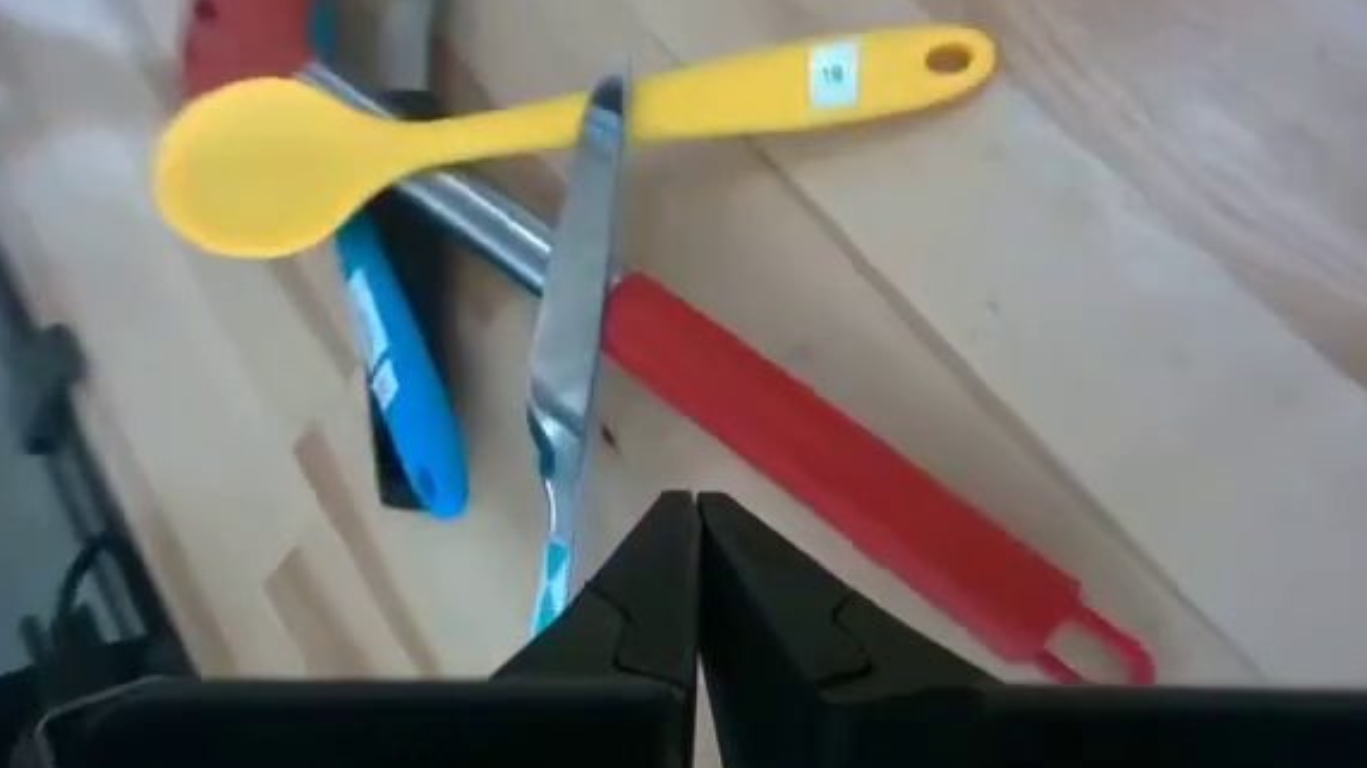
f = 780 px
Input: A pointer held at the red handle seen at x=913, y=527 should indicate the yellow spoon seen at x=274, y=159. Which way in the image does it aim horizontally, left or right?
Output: left
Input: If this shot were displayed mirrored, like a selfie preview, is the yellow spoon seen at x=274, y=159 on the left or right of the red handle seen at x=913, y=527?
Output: right
